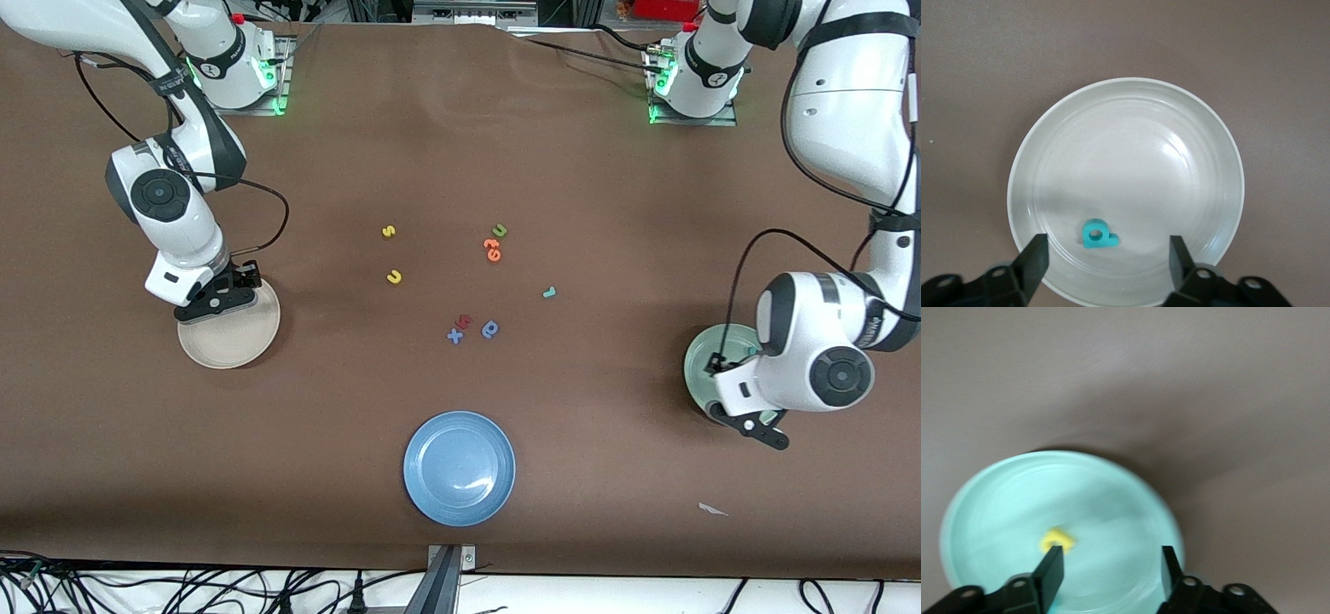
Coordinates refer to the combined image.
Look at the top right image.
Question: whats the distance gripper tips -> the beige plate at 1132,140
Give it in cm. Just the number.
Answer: 9.2

